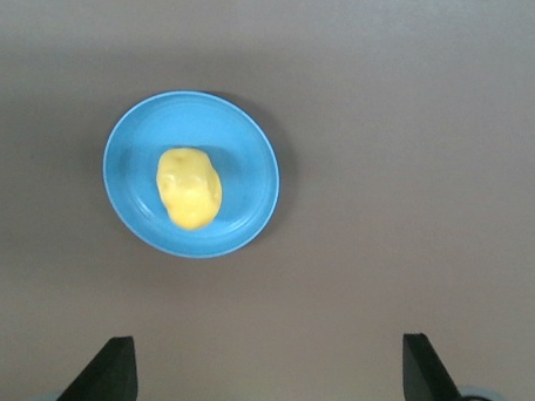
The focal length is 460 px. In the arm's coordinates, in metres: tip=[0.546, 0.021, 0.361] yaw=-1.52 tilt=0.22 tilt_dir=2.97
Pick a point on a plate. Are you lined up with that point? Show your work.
Plate: pixel (198, 120)
Spot straight below the gripper: (302, 124)
Offset right in the image ≈ -0.116 m
Offset up in the image ≈ 0.006 m
Image right, in the arm's axes = (cos(yaw), sin(yaw)) = (cos(-1.52), sin(-1.52)) = (0.051, -0.999)
Image up, in the arm's axes = (-sin(yaw), cos(yaw)) = (0.999, 0.051)
Move = offset right · image right + offset up · image up = -0.116 · (0.051, -0.999) + 0.006 · (0.999, 0.051) = (0.000, 0.116) m
New position = tip + move = (0.546, 0.021) + (0.000, 0.116) = (0.546, 0.137) m
Distance to move = √(0.000² + 0.116²) = 0.116 m
Lined up (within 0.02 m)? 0.116 ≥ 0.02, so no
